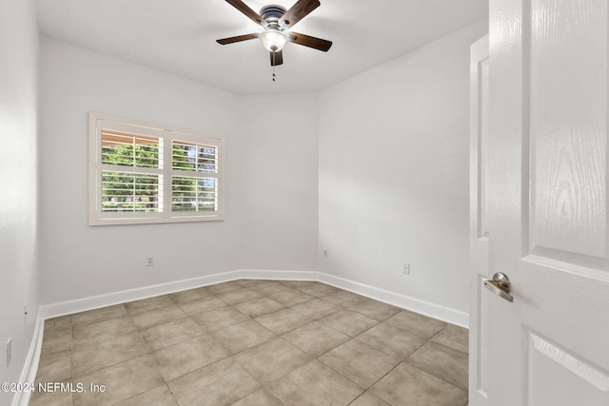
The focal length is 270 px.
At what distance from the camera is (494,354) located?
2.93ft

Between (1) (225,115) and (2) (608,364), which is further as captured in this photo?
(1) (225,115)

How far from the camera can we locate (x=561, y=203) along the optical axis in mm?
667

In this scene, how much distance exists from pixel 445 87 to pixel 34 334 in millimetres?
4265

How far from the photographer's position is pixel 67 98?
2.83 metres

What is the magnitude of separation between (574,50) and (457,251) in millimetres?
2354

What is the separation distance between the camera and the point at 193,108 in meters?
3.72

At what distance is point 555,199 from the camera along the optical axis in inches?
26.9

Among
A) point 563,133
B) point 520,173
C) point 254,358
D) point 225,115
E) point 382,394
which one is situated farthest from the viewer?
point 225,115

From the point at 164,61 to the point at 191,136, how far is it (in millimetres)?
928

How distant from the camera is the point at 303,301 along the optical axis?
320 cm

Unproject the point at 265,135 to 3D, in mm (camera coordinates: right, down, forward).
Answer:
(-599, -1050, 4156)

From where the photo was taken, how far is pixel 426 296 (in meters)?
2.88

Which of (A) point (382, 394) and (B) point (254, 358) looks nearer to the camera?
(A) point (382, 394)

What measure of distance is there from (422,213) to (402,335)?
1.25 metres

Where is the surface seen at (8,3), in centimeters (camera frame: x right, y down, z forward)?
(-155, -105, 140)

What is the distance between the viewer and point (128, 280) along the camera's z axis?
126 inches

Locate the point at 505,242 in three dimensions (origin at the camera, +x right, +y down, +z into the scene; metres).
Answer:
(0.63, 0.12, 0.84)

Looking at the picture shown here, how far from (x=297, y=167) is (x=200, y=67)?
1.83m

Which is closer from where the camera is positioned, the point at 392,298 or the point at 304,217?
the point at 392,298

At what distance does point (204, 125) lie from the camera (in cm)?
382

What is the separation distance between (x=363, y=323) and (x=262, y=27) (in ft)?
9.92

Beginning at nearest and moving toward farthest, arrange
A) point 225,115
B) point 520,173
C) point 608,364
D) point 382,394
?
point 608,364
point 520,173
point 382,394
point 225,115
